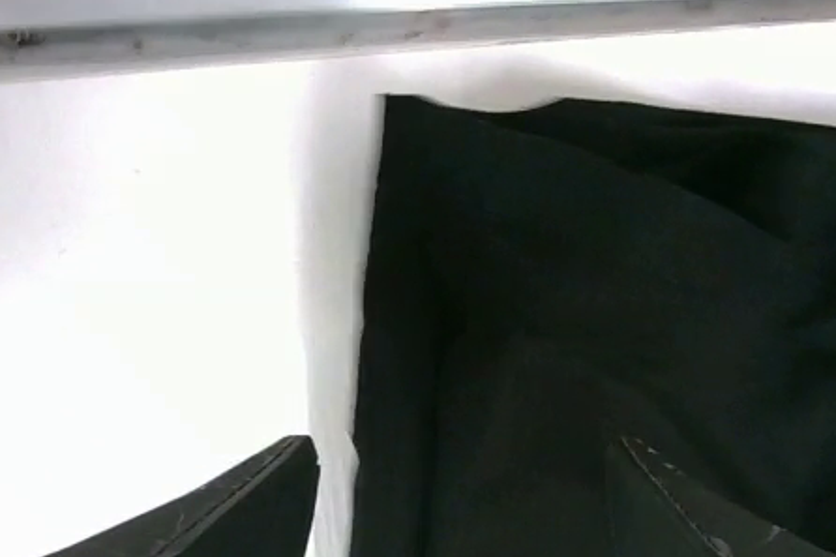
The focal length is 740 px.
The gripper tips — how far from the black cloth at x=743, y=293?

13.9 cm.

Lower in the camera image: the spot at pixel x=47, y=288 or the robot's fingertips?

The robot's fingertips.

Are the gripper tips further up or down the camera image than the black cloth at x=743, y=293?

Down.

